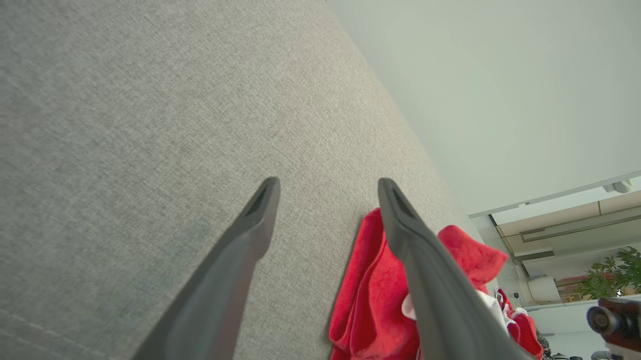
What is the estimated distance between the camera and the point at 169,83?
12.7 cm

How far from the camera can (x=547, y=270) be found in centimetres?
317.8

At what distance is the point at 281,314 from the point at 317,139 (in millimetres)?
122

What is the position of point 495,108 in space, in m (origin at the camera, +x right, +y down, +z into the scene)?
(0.482, -0.182, 0.660)

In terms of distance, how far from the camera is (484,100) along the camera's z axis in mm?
655

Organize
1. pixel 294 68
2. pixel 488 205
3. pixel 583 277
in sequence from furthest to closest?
pixel 583 277
pixel 488 205
pixel 294 68

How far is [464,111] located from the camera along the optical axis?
0.69 m

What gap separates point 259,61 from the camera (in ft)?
0.57

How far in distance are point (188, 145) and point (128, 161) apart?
0.090ft

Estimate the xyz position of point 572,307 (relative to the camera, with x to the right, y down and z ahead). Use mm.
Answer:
(2521, 1333, 2283)

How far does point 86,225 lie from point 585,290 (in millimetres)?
4709

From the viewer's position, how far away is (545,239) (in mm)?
2976

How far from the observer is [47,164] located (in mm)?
90

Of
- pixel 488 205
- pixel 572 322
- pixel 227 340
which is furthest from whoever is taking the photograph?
pixel 572 322

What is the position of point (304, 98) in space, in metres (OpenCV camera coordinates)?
(-0.013, -0.062, 0.199)

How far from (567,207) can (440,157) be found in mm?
3128

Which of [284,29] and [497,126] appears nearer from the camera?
[284,29]

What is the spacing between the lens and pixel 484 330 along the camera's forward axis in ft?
0.17

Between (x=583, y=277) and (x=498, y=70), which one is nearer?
(x=498, y=70)

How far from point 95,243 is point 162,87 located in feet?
0.26

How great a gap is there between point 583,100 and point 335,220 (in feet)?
2.62

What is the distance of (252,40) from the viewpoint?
0.581 feet

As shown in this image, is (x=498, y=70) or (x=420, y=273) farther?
(x=498, y=70)
